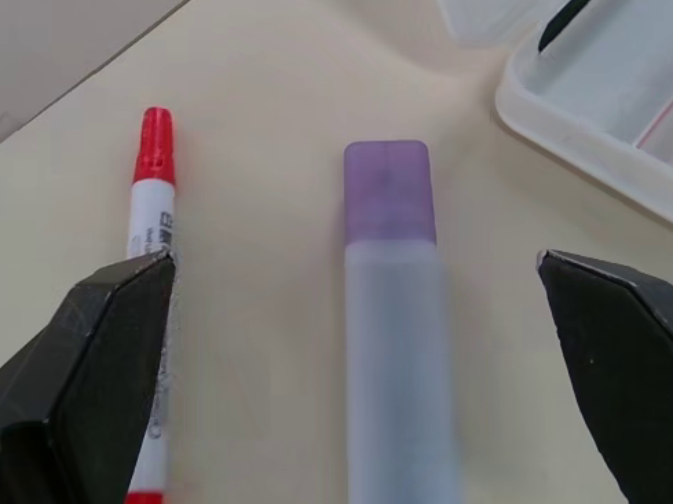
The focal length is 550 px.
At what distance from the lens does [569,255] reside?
9.7cm

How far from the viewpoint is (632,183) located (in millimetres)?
166

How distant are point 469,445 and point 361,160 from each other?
0.084 metres

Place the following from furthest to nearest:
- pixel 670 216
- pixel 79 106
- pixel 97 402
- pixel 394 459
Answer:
pixel 79 106 > pixel 670 216 > pixel 394 459 > pixel 97 402

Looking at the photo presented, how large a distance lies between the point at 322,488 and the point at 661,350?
9.4cm

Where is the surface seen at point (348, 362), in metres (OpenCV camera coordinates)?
(0.003, 0.030, 0.147)

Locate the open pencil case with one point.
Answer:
(618, 145)

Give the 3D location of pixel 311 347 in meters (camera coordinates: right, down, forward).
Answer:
(-0.007, 0.027, 0.155)

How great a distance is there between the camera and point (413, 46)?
0.205 m

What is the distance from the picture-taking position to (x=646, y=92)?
0.182m

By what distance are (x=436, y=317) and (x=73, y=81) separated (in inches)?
6.76

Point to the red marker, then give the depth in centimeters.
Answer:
(152,216), 16.5 centimeters

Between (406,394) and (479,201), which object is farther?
(479,201)

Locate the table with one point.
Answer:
(286, 33)

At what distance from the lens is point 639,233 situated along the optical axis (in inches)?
6.53

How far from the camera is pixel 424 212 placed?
15.6 centimetres

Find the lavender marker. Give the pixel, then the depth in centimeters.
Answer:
(395, 336), 14.2 centimeters

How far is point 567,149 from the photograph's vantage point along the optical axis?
17.2cm

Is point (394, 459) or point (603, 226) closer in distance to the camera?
point (394, 459)

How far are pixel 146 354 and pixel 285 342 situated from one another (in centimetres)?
7.4

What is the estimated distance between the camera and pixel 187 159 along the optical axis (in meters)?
0.189
